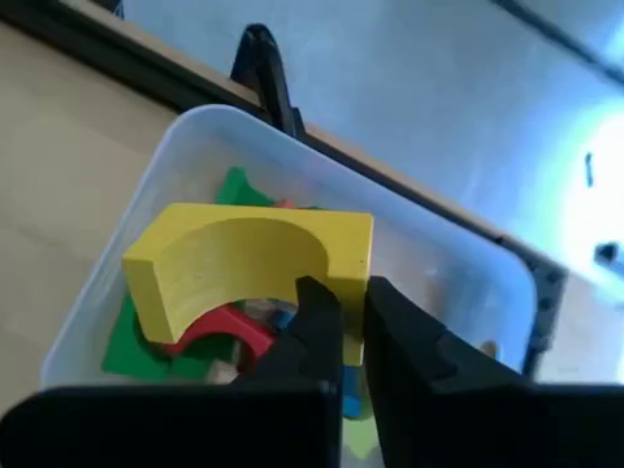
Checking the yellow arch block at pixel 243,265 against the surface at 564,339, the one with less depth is the yellow arch block at pixel 243,265.
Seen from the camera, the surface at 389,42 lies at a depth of 129 cm.
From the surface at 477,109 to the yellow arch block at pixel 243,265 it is 143 cm.
